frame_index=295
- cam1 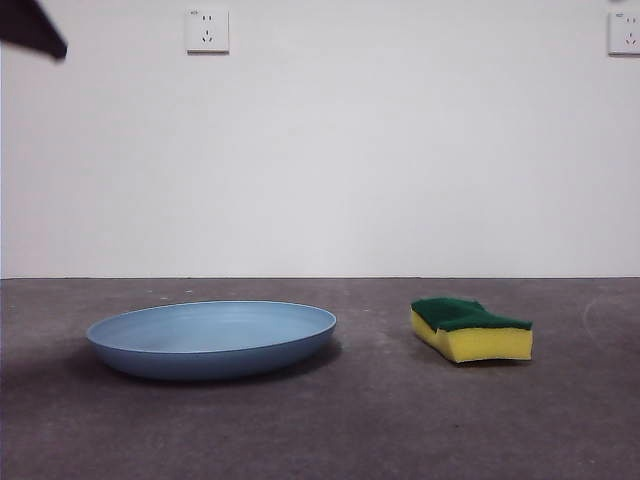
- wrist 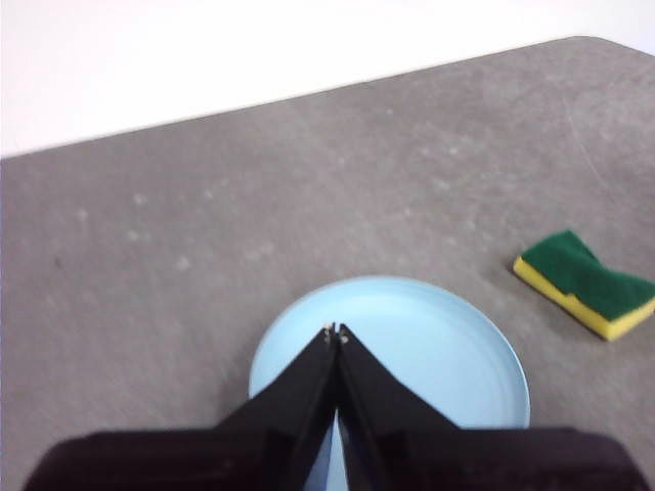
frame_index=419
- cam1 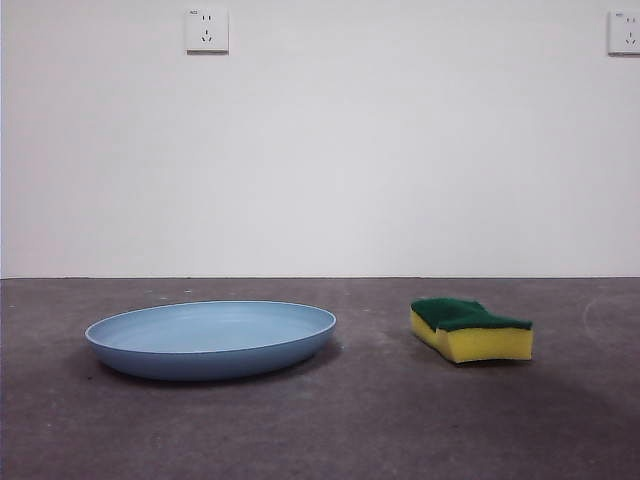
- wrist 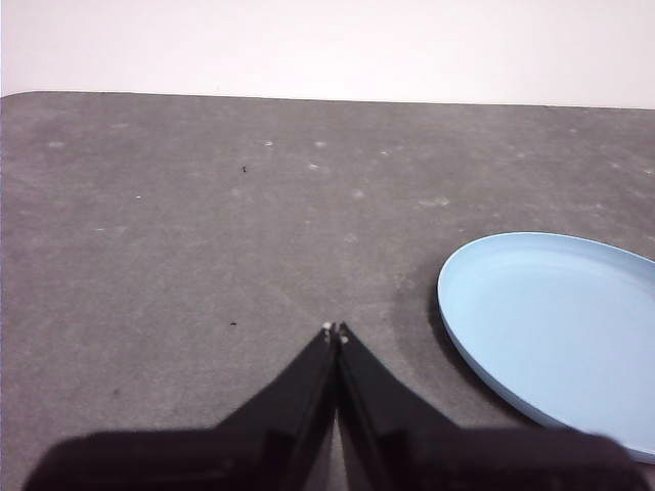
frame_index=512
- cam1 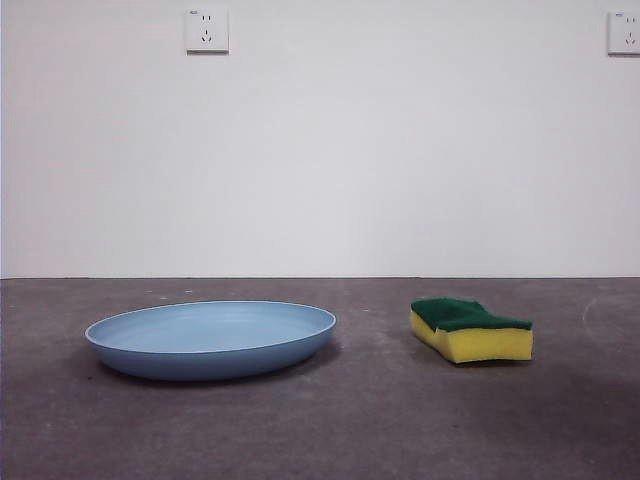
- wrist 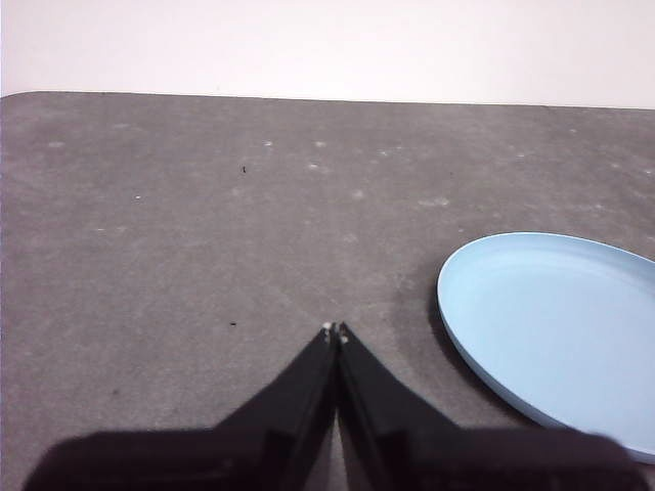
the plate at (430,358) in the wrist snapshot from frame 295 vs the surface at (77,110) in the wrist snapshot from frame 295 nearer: the plate at (430,358) in the wrist snapshot from frame 295
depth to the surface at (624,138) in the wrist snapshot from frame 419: 27.2 in
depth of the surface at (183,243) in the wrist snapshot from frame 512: 14.6 in
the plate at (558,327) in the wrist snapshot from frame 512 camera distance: 12.4 in
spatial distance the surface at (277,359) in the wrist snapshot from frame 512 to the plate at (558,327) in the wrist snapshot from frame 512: 7.4 in
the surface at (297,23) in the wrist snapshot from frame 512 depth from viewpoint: 26.9 in
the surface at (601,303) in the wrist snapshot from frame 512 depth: 13.4 in
